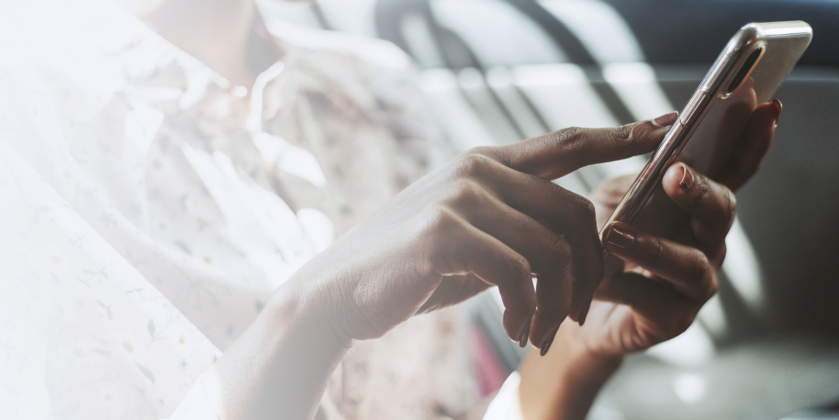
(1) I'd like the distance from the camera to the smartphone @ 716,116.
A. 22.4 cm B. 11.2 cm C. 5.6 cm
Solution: A
